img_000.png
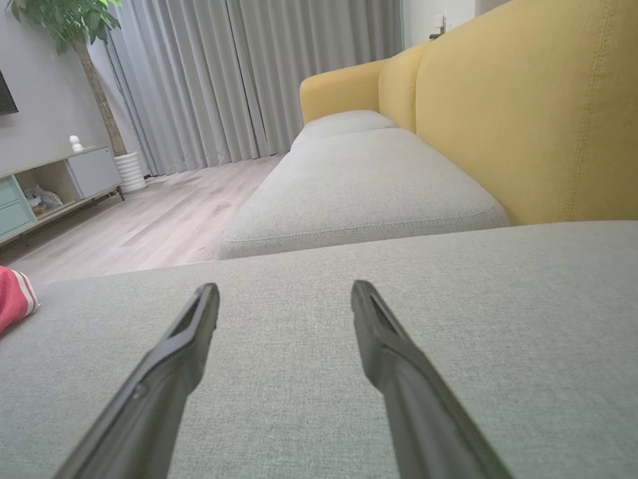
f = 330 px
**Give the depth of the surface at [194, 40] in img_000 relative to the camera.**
~329.6 centimetres

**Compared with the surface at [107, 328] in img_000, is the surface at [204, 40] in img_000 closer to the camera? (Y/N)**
N

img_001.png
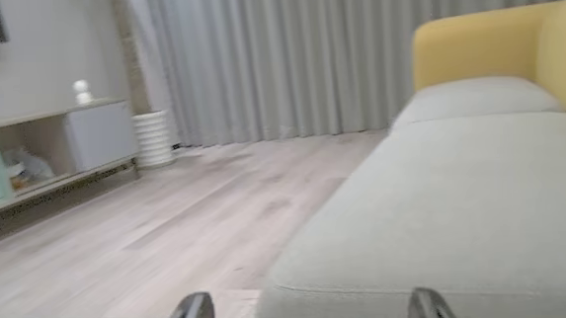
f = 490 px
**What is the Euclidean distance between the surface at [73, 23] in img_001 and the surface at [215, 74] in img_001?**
~106.6 centimetres

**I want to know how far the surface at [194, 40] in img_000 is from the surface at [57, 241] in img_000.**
~242.2 centimetres

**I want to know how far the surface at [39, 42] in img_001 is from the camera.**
~303.6 centimetres

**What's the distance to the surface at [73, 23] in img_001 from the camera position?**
~331.1 centimetres

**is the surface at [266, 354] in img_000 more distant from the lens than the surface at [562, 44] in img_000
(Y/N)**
N

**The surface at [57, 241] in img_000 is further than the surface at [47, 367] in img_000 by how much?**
~177.3 centimetres

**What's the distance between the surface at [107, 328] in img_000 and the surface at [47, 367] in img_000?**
~6.5 centimetres

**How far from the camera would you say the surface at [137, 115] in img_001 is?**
~342.3 centimetres

